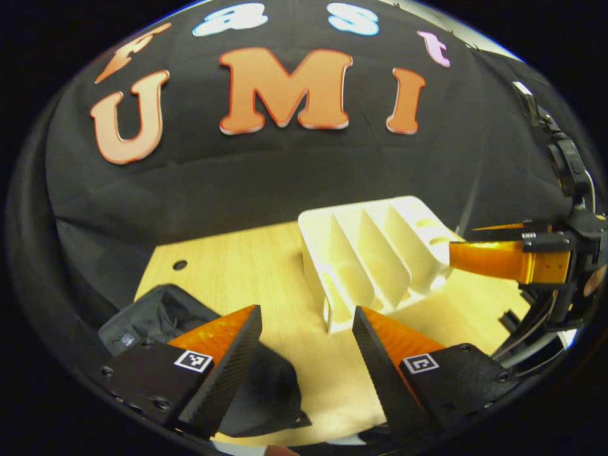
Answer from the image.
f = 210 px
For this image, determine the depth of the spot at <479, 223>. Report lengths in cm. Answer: 112.8
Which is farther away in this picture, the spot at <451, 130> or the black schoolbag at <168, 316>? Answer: spot at <451, 130>
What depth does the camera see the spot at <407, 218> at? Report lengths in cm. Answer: 47.2
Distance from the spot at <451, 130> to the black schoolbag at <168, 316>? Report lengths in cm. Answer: 129.8
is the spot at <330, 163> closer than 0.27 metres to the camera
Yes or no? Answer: no
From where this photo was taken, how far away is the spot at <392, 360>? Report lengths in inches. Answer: 2.7
